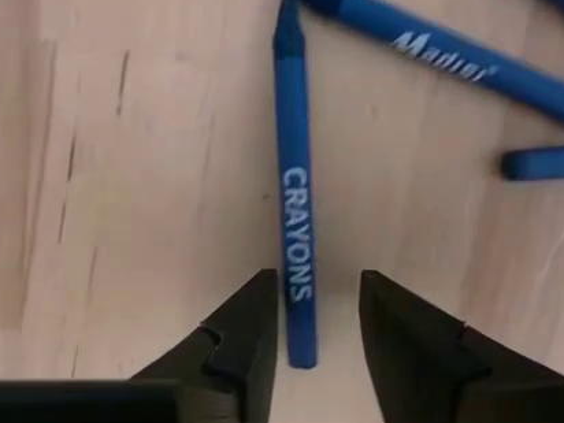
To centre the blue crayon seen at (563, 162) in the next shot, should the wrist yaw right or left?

right

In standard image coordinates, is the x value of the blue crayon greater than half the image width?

yes

